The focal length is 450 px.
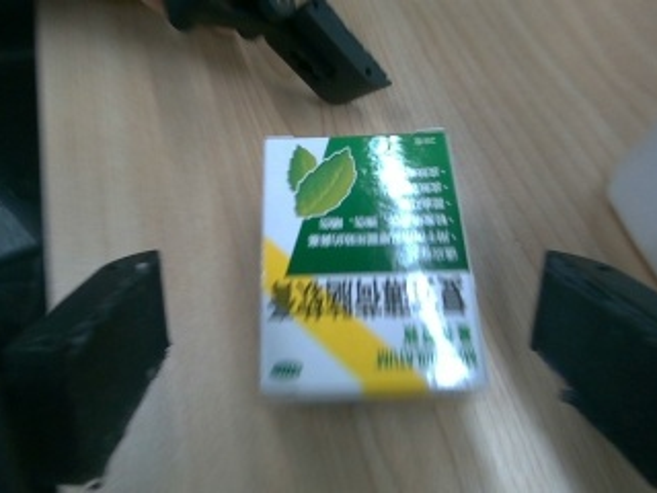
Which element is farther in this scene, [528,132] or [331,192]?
[528,132]

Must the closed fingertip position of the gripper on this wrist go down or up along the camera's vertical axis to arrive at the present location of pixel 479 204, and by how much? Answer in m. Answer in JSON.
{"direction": "up", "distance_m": 0.021}

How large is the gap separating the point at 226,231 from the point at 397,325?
0.234 ft

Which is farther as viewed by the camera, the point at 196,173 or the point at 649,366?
the point at 196,173

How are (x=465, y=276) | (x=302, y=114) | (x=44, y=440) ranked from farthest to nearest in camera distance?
(x=302, y=114) > (x=465, y=276) > (x=44, y=440)

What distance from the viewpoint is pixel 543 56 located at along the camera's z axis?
0.18 metres

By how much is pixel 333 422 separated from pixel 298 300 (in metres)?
0.04

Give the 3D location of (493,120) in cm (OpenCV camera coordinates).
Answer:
(6.1, -4.7, 16.8)

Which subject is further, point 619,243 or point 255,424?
point 619,243

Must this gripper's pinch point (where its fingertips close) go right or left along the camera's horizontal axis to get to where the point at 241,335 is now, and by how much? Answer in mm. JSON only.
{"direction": "left", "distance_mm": 31}

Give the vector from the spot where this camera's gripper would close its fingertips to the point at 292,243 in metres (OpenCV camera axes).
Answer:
(-0.014, -0.007, 0.007)

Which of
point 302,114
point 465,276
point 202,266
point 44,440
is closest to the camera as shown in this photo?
point 44,440

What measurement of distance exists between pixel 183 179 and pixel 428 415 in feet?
0.37

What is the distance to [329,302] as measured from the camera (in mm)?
113

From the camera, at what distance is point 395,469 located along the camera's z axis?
124 mm

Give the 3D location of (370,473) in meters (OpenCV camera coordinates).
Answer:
(0.011, 0.063, 0.124)

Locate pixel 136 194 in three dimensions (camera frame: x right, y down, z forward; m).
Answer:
(-0.070, -0.019, 0.159)

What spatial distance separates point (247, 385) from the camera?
13.3 centimetres

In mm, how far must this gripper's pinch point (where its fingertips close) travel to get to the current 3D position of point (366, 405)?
44

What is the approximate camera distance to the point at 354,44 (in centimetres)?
14.4

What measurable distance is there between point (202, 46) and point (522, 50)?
0.429 ft

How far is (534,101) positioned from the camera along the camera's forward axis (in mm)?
171

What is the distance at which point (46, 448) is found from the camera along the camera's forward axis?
0.06 m

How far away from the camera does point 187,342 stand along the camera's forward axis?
0.452ft

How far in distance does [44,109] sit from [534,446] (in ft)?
0.69

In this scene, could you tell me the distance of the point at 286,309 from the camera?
113 millimetres

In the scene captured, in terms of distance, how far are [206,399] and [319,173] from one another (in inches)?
2.94
